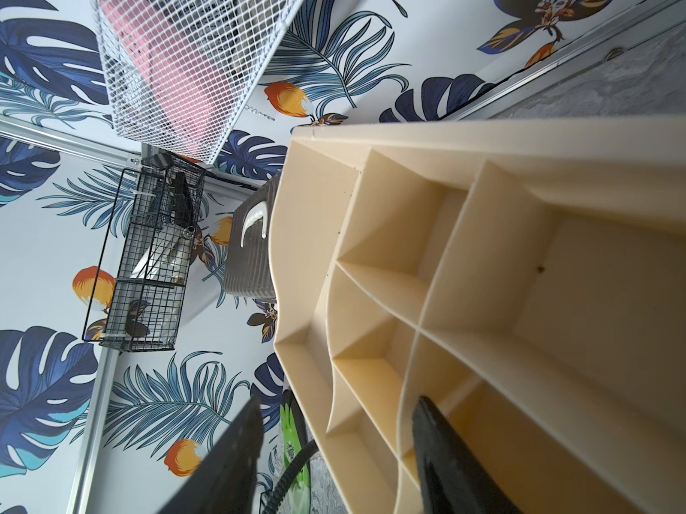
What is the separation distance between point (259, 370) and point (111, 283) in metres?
0.394

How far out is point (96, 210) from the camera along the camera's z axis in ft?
2.010

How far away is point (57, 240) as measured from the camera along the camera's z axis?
57.2 centimetres

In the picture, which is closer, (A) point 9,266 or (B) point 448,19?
(B) point 448,19

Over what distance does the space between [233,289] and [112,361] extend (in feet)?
1.067

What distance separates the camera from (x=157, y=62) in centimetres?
24.7

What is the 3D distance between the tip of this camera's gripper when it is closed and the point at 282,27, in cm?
20.8

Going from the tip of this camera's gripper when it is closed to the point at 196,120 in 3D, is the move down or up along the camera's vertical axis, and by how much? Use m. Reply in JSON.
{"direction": "up", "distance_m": 0.181}

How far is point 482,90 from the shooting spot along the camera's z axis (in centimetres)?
41.6

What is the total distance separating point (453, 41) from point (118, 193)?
0.705 m

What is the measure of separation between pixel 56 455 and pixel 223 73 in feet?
2.392

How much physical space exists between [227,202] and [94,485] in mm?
625

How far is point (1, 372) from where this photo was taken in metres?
0.513

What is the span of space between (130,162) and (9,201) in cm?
21.1

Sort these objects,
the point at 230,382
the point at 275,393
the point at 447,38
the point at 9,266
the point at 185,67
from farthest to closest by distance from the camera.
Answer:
the point at 275,393, the point at 230,382, the point at 9,266, the point at 447,38, the point at 185,67

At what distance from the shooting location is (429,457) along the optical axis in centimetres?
8.2

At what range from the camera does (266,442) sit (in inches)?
30.49

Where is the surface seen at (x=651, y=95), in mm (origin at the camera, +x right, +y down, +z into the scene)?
(274, -134, 255)

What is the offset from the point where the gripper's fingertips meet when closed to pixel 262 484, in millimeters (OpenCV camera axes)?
(-208, 500, 658)

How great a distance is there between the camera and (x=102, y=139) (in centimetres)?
58.9

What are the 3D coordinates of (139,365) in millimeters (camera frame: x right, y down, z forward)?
(-448, 222, 634)

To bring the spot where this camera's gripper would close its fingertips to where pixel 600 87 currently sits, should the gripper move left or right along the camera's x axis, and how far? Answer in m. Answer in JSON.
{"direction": "right", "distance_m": 0.257}

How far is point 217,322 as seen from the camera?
0.735 meters

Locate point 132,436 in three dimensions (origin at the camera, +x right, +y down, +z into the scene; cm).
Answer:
(-44.8, 35.6, 61.5)

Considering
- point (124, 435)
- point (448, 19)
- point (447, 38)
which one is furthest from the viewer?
point (124, 435)
